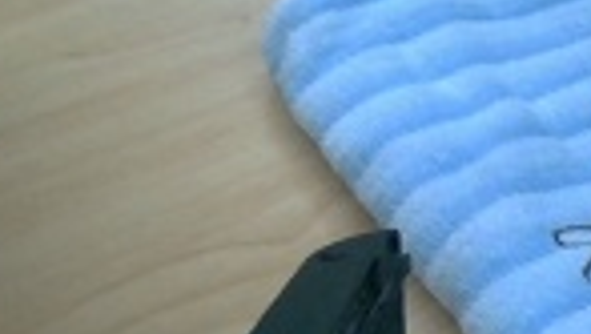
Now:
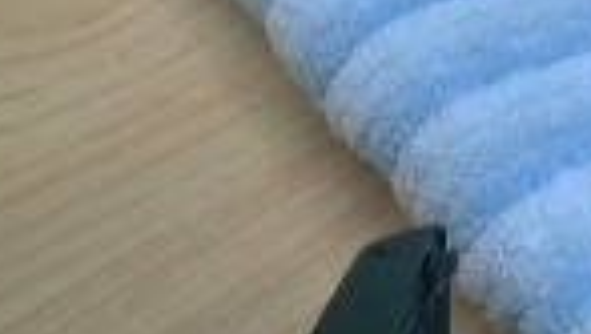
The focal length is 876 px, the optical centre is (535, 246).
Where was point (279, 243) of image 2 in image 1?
out of view
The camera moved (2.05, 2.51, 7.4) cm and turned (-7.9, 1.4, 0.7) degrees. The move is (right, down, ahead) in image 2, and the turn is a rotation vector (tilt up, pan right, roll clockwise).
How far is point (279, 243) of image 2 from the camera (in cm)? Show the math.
Same point in image 1: out of view, so can't triangulate
Depth by eye ≈ 13.9 cm
